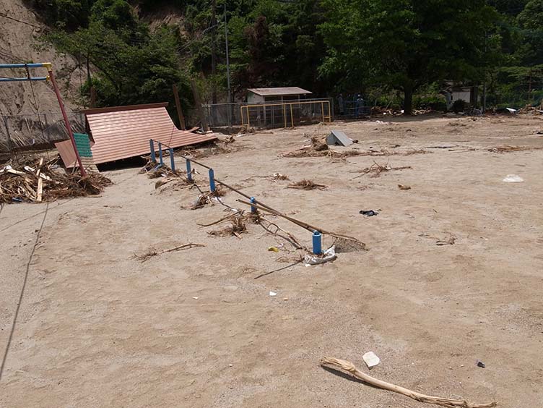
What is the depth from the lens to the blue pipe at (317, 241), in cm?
570.3
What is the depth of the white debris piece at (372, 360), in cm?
355.4
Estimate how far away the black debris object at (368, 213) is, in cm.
771.5
